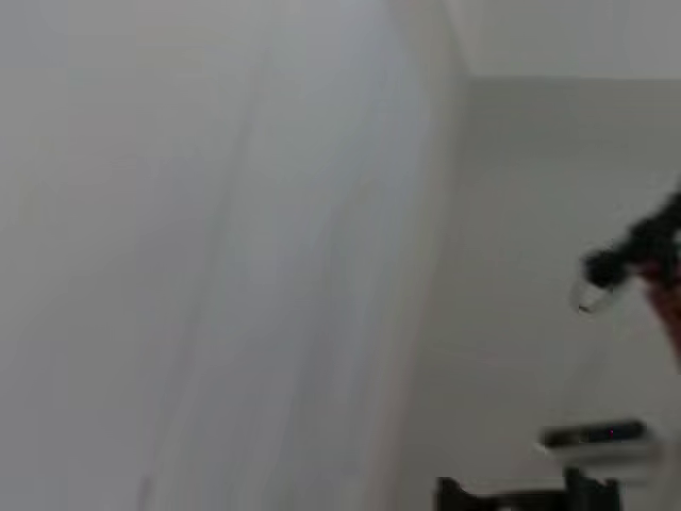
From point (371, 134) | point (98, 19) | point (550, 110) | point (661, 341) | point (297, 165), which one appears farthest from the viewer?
point (550, 110)

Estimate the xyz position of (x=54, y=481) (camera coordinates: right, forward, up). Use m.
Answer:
(-0.236, 0.555, -0.189)

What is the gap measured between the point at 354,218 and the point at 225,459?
0.490 metres

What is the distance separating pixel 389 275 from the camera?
4.566 feet

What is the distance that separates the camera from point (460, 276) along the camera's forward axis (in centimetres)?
180.2

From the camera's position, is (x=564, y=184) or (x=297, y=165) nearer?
(x=297, y=165)

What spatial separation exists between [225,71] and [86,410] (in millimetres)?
380

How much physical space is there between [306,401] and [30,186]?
25.67 inches

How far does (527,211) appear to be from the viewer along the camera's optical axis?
1.807 m

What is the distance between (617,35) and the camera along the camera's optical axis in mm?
1798

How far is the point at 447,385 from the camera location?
1.725m

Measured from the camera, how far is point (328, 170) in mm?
1010

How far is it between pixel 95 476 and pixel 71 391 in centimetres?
9.7

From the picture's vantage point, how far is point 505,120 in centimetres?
190.7

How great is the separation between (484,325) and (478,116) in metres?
0.631

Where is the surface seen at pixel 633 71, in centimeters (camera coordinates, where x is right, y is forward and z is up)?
(84.7, 184.9, 52.9)

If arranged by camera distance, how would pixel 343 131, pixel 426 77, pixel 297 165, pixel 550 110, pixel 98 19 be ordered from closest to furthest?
pixel 98 19, pixel 297 165, pixel 343 131, pixel 426 77, pixel 550 110

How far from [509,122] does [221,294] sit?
54.33 inches

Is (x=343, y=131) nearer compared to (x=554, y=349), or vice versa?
(x=343, y=131)

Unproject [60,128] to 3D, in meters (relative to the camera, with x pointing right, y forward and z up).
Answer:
(-0.214, 0.513, 0.102)

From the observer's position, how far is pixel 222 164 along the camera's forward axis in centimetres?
73.1

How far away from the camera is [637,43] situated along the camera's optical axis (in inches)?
70.58

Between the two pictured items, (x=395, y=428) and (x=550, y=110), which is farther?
(x=550, y=110)
